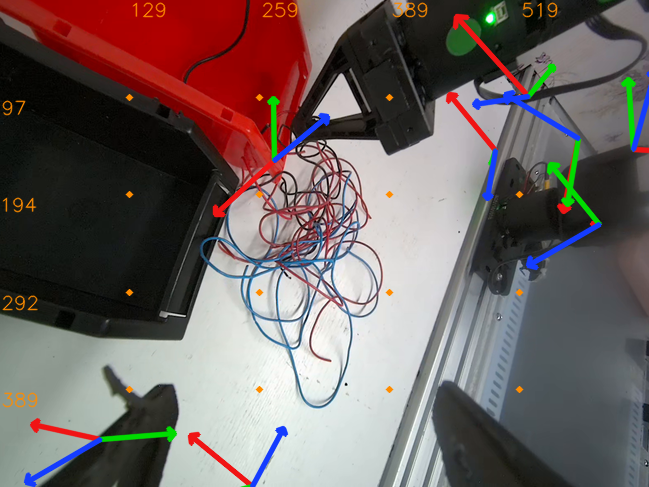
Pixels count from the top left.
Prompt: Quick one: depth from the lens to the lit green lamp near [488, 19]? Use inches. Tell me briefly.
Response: Estimated at 5.6 in.

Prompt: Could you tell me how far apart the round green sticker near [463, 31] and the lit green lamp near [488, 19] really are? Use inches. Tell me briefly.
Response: Looks like 0.4 in.

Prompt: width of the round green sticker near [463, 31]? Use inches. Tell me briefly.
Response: roughly 0.6 in

